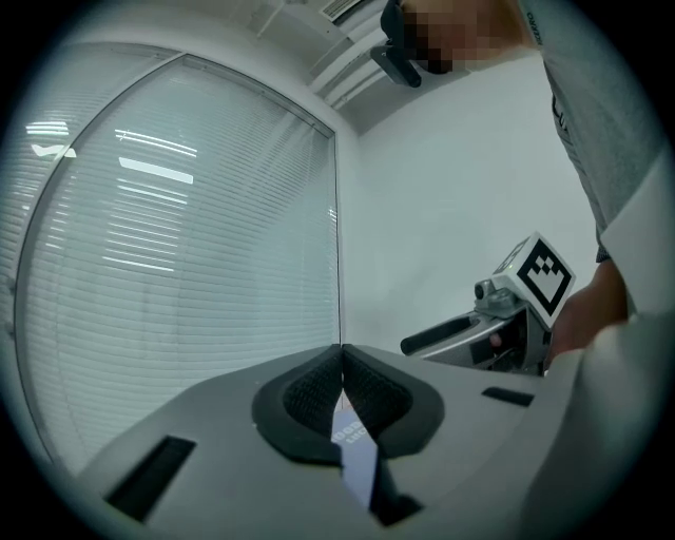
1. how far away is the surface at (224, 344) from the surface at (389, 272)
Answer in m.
roughly 0.765 m
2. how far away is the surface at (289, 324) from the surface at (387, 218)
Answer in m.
roughly 0.746 m
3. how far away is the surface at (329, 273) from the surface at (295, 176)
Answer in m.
roughly 0.447 m
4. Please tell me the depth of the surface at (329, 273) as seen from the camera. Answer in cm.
roughly 65.1 cm
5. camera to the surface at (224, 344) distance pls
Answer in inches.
roughly 13.6 in
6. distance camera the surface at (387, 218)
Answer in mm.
roughly 872 mm
